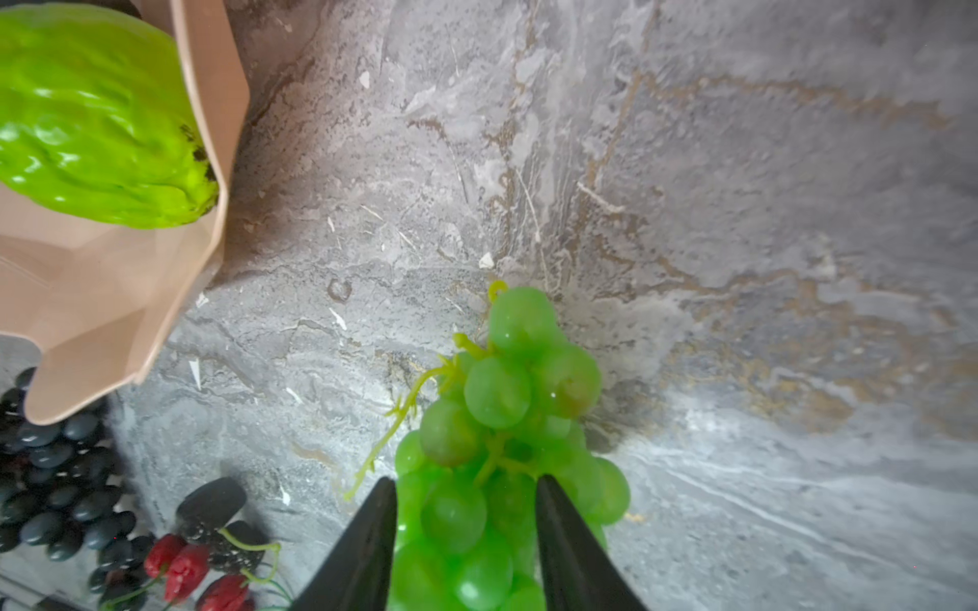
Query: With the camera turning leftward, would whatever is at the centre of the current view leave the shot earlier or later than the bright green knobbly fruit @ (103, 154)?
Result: Earlier.
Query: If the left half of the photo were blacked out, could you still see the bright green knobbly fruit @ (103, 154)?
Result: No.
